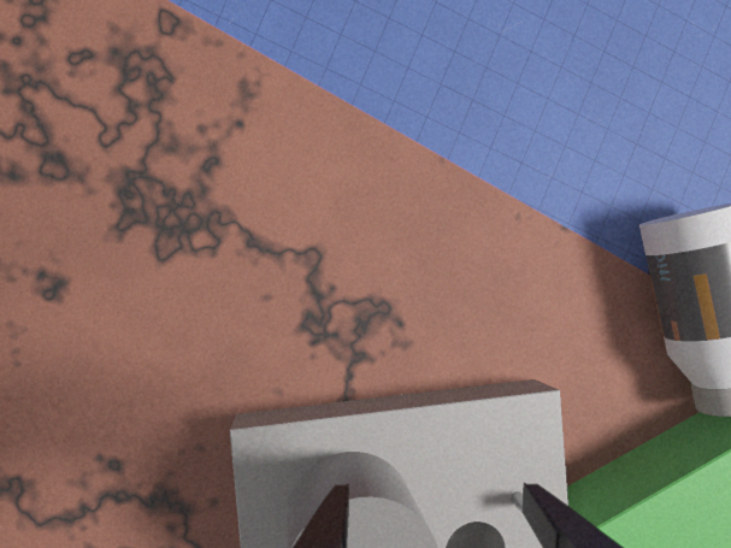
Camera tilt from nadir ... 7 degrees
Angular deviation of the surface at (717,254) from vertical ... 71 degrees
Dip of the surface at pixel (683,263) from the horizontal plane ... 54 degrees
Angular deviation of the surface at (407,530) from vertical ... 90 degrees
